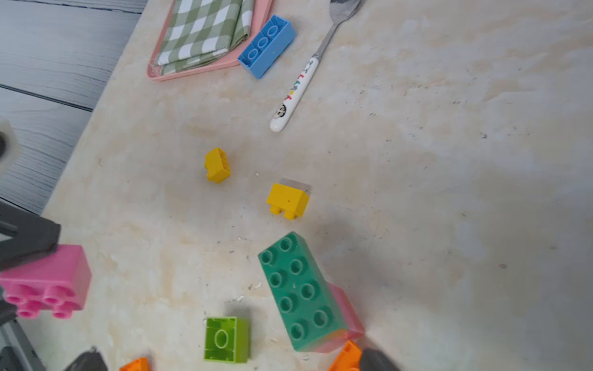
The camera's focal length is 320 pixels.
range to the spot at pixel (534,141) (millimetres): 241
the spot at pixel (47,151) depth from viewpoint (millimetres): 525
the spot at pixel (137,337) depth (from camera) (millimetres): 310
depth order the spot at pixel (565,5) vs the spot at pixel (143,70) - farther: spot at pixel (143,70)
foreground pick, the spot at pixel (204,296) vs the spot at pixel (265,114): spot at pixel (204,296)
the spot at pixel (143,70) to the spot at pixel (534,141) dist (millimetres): 513
